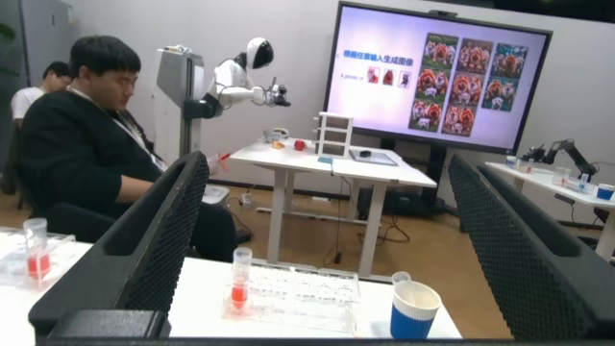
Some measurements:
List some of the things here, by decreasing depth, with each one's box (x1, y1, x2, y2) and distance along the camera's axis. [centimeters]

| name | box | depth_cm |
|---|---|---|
| large display screen | [325, 3, 551, 154] | 288.8 |
| white humanoid robot | [201, 37, 290, 118] | 190.8 |
| blue paper cup | [597, 184, 615, 200] | 184.7 |
| plastic tube with red liquid | [23, 218, 50, 280] | 54.3 |
| blue paper cup | [390, 273, 441, 339] | 52.7 |
| plastic tube with red liquid | [231, 247, 253, 309] | 52.4 |

